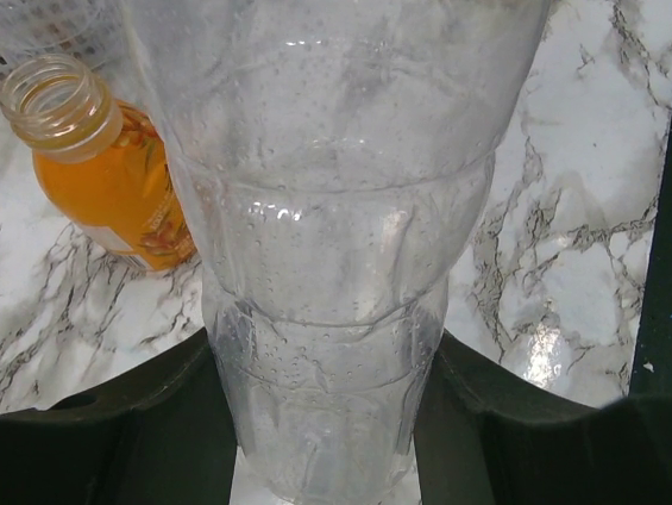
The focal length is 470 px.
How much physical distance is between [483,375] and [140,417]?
60 millimetres

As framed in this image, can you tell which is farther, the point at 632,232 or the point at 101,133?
the point at 632,232

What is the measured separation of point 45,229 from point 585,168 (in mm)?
341

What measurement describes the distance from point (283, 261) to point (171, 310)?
21.5 cm

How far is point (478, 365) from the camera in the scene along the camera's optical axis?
93mm

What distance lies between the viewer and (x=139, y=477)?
0.071 m

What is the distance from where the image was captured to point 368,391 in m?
0.091

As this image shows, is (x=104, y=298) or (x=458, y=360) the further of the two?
(x=104, y=298)

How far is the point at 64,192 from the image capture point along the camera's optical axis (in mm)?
210

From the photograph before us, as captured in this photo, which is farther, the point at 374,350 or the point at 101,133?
the point at 101,133

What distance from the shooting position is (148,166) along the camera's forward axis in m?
0.221

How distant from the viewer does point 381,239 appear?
0.067 meters

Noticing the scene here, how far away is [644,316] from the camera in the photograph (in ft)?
0.798

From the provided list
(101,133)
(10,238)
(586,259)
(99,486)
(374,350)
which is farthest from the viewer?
(10,238)

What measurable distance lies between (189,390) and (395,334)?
4.2 centimetres

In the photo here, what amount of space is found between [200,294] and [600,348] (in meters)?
0.218

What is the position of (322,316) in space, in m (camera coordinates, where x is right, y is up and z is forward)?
(-0.002, -0.010, 0.076)

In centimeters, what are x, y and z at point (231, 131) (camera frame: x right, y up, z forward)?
(-1.5, 1.7, 6.6)

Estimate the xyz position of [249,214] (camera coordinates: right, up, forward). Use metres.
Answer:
(-0.013, 0.005, 0.068)

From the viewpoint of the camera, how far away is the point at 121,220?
0.741 feet

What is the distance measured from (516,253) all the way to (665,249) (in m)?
0.086

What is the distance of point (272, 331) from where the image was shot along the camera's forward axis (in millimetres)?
81

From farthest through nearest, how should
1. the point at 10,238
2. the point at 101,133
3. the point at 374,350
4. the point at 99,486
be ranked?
the point at 10,238, the point at 101,133, the point at 374,350, the point at 99,486
